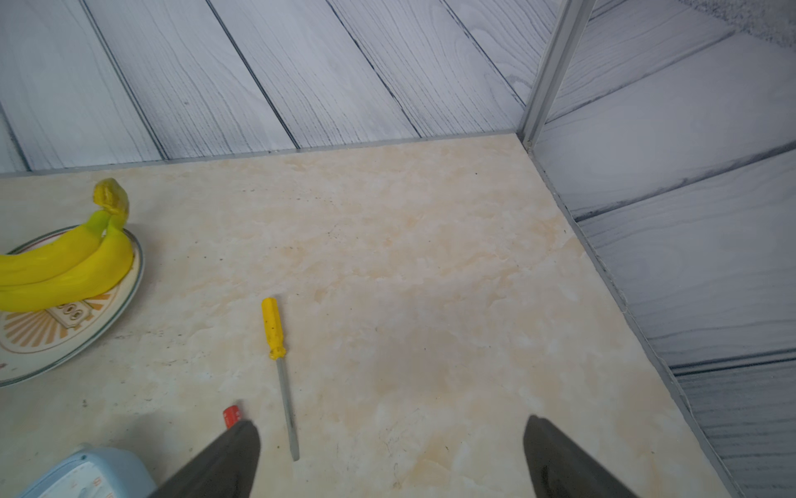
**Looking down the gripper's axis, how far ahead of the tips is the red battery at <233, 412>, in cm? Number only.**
11.4

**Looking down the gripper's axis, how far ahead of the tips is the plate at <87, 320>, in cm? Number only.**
19.0

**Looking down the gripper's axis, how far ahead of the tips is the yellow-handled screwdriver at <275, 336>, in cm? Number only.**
17.1

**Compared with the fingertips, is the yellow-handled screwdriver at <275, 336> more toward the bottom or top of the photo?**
top

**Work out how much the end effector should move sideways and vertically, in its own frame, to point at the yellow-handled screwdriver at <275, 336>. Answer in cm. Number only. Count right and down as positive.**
[-12.8, 11.0]

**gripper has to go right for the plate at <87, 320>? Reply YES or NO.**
NO

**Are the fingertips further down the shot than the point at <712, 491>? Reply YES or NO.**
NO

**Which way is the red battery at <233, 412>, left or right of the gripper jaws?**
left

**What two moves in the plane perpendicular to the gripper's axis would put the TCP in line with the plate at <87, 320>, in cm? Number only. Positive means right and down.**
[-34.9, 10.5]

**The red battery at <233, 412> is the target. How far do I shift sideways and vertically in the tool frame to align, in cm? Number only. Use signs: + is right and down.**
[-15.2, 14.6]

